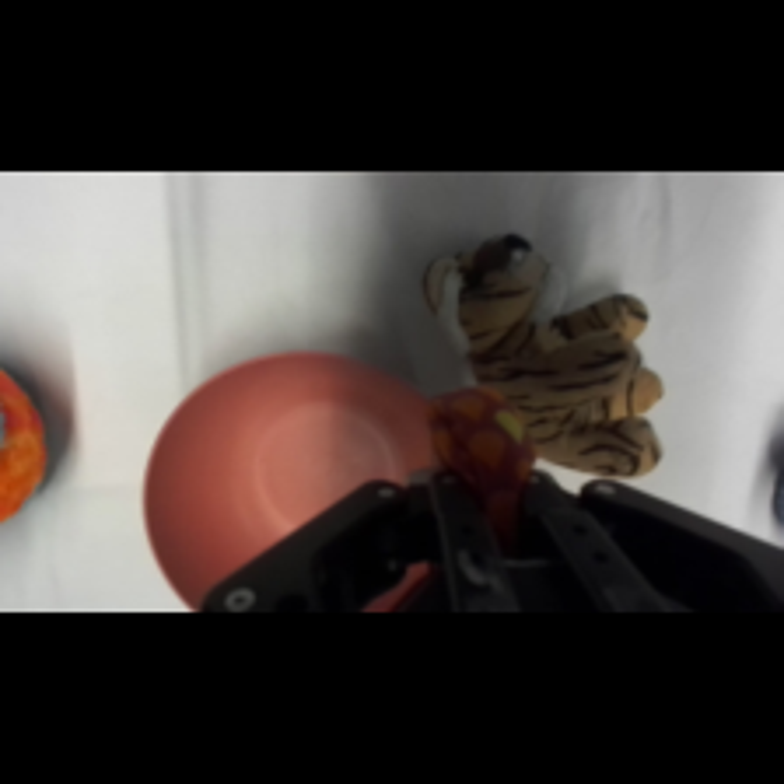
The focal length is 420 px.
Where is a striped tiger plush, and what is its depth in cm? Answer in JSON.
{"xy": [582, 386], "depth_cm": 19.1}
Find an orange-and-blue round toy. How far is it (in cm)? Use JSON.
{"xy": [22, 446], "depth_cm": 23.4}
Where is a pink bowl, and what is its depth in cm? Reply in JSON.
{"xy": [264, 446], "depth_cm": 26.5}
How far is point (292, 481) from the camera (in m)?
0.274
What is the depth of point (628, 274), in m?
0.245
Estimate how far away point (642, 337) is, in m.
0.253
